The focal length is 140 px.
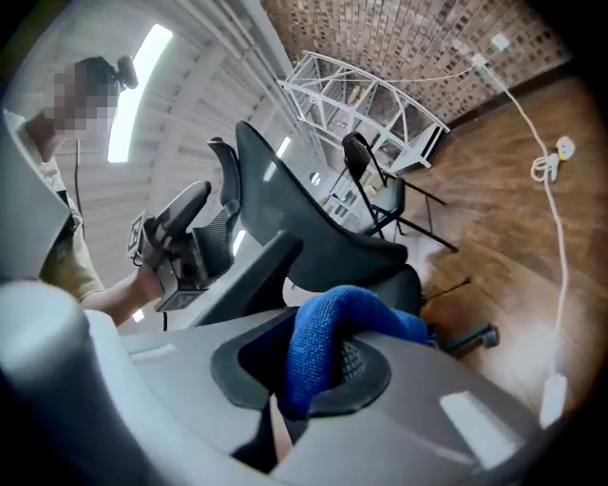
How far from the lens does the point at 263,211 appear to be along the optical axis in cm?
46.8

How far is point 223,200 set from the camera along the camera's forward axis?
1.997 feet

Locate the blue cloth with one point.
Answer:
(329, 345)

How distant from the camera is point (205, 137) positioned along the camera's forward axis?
1.74 metres

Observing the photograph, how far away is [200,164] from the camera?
2014 mm

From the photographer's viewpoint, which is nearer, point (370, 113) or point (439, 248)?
point (439, 248)

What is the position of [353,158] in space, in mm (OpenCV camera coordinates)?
(215, -355, 575)

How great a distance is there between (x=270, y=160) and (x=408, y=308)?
1.351ft

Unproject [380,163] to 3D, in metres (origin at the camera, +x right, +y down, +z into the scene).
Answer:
(1.205, -1.205, 2.008)

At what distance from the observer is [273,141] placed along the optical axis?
3357 mm

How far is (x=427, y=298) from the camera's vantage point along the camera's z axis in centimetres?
54.4

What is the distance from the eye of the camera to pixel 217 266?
198 mm

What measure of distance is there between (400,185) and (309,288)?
0.72 metres

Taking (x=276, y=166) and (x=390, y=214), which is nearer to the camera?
(x=276, y=166)

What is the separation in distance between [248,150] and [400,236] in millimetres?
1237

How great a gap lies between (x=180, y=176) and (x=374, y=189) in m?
3.16

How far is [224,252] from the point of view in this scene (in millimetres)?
205

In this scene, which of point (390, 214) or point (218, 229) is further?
point (390, 214)
